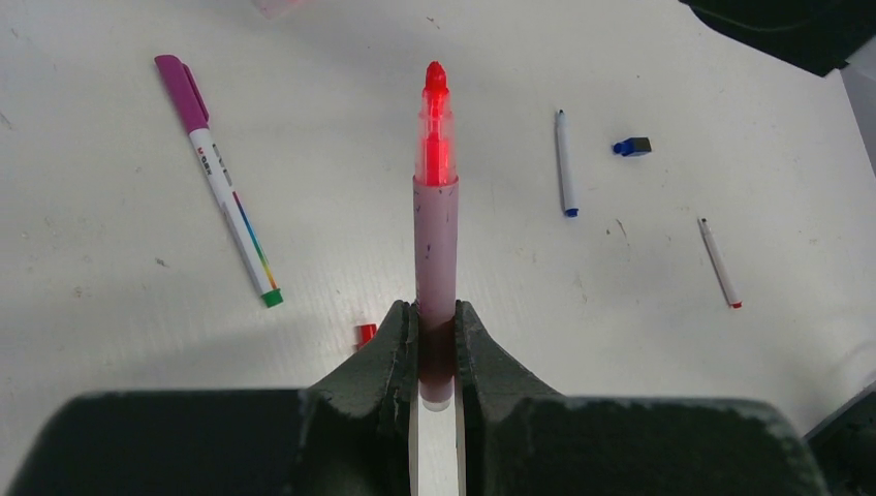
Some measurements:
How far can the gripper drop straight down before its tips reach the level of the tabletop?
5 in
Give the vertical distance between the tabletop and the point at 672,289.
0 in
